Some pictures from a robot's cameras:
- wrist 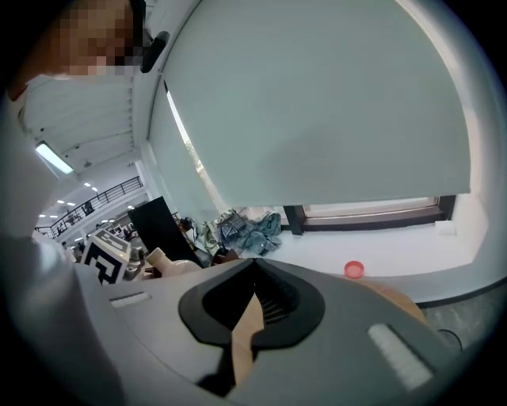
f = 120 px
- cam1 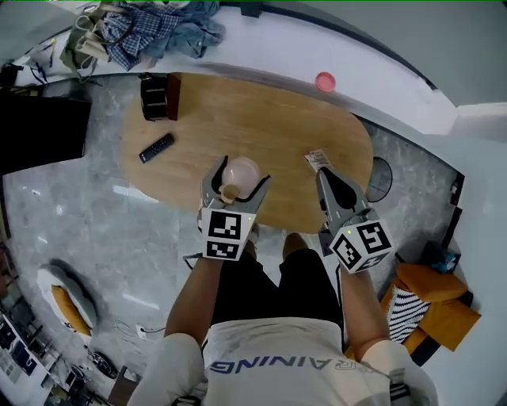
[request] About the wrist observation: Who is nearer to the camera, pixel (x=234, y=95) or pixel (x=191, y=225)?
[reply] Pixel (x=234, y=95)
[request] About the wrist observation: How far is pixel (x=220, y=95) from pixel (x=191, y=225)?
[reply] About 2038 mm
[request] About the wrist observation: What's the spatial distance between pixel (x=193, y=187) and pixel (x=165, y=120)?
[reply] About 1004 mm
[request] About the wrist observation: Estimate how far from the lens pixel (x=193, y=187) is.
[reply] About 1399 mm
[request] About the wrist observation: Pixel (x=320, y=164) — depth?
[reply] About 475 mm
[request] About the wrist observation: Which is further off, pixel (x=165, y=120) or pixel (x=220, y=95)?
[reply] Pixel (x=165, y=120)
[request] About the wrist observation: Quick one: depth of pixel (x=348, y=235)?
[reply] About 568 mm
